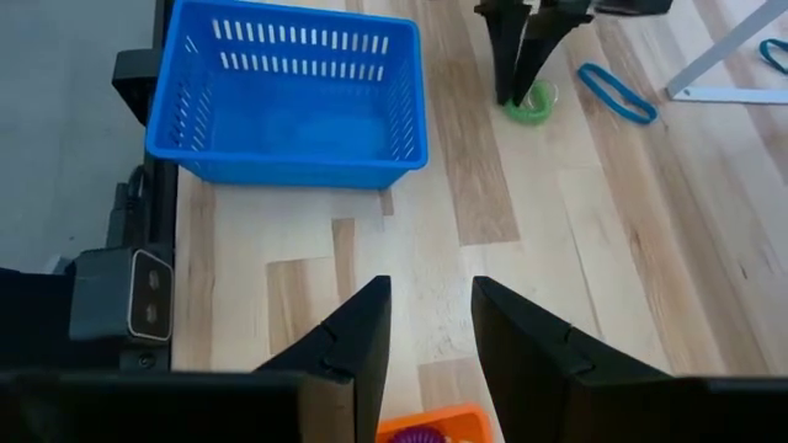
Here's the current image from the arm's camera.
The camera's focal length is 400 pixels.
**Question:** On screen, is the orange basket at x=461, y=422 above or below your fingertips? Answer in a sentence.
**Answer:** The orange basket at x=461, y=422 appears below the fingertips in the image.

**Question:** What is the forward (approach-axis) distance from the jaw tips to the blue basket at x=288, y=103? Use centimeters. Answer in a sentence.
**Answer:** Looking down the gripper's axis, the fingertips are behind the blue basket at x=288, y=103 by 21.5 cm.

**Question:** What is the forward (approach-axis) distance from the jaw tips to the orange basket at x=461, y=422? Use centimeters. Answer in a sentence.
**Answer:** Looking down the gripper's axis, the fingertips are behind the orange basket at x=461, y=422 by 5.6 cm.

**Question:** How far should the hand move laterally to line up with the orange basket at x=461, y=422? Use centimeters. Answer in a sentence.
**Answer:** The left/right gap between the gripper fingers and the orange basket at x=461, y=422 measures 2.2 cm to the right.

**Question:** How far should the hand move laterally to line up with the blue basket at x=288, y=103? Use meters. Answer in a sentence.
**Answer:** Centering the tool tip on the blue basket at x=288, y=103 calls for a sideways translation of 0.091 m to the left.

